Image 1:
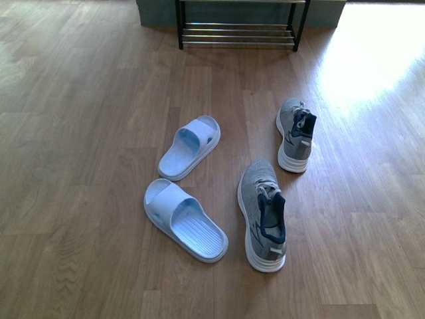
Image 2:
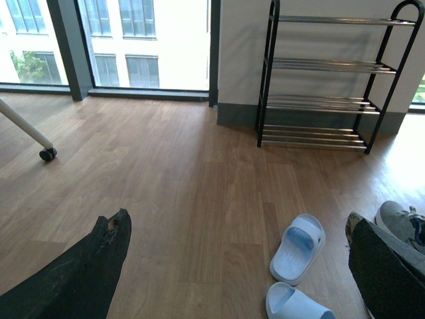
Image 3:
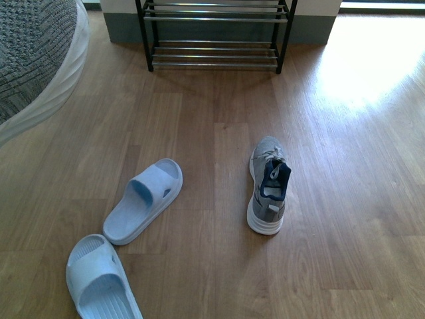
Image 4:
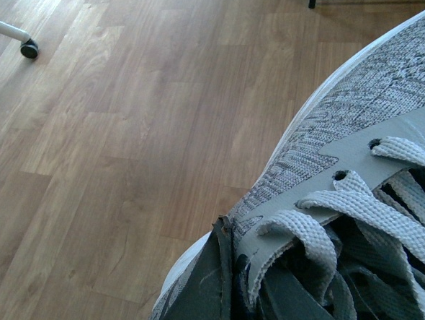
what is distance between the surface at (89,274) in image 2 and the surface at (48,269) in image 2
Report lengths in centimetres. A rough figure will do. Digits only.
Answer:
1
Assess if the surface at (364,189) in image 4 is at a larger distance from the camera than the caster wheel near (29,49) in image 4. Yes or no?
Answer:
No
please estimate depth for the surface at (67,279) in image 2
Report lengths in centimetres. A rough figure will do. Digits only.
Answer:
6
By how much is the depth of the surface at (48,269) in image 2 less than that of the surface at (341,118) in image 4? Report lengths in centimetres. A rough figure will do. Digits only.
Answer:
3
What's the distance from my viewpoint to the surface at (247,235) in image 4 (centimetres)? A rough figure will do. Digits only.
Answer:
8
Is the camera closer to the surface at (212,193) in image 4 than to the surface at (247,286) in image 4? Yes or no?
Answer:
No
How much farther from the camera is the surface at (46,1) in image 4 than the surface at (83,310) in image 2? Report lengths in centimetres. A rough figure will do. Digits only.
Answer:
97
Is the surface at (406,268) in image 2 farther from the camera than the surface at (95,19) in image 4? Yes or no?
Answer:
No
